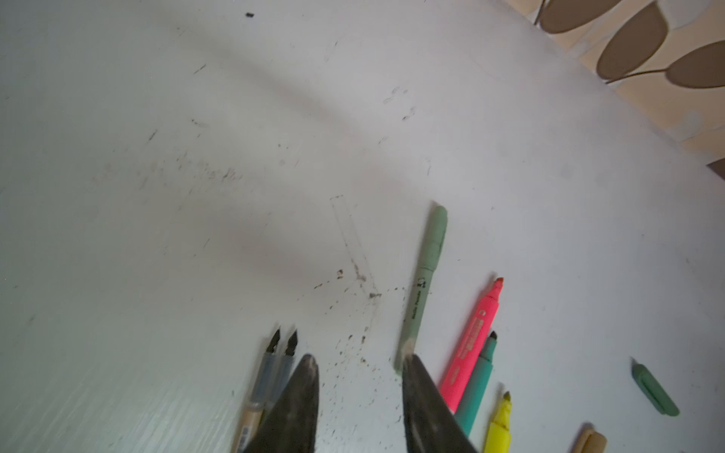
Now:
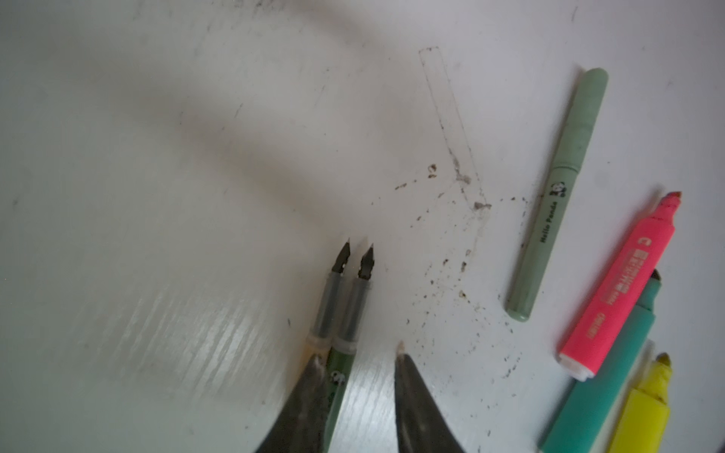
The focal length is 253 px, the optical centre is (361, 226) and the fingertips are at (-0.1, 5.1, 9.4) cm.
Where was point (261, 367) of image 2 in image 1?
[208, 432]
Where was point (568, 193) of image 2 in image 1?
[428, 285]
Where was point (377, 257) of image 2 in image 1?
[300, 338]
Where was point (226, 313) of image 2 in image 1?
[184, 390]
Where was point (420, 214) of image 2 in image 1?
[331, 304]
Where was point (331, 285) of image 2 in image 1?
[264, 362]
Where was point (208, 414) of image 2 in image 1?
out of view
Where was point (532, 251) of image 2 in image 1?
[408, 325]
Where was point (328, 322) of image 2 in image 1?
[261, 390]
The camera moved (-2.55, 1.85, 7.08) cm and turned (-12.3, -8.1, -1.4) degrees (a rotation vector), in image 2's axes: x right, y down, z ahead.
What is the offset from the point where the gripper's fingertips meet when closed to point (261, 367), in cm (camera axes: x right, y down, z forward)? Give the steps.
Match in image 1: (208, 432)
Lens distortion: small, but non-square pixels can throw off triangulation
Estimated depth ≈ 11.2 cm
Right of the camera ≈ -4.5 cm
Down from the camera ≈ 5.8 cm
From the fingertips = (right, down, depth) − fingertips = (-4.5, 5.8, 11.2) − (-0.1, 5.1, 9.4) = (-4.4, 0.7, 1.8) cm
If I closed now, would that point be between the fingertips? maybe
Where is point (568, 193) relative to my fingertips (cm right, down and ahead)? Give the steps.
Match in image 1: (428, 285)
Lens distortion: small
Without the rotation = (428, 285) rotated by (12.3, 8.1, 1.4) degrees = (465, 233)
Shift in x = 465 − 568 = -103 px
Pixels from centre = 465 − 361 = 104 px
Depth = (focal length × move right − pixels from centre × move ahead) ÷ shift = (253 × (-2.55) − 104 × 7.08) ÷ (-103) = (-645.15 − 736.32) ÷ (-103) = -1381.47 ÷ (-103) = 13.4 cm
Right of the camera ≈ 11.0 cm
Down from the camera ≈ -1.6 cm
From the fingertips = (right, down, depth) − fingertips = (11.0, -1.6, 13.4) − (-0.1, 5.1, 9.4) = (11.1, -6.7, 4.0) cm
If I closed now, would that point be between the fingertips? no
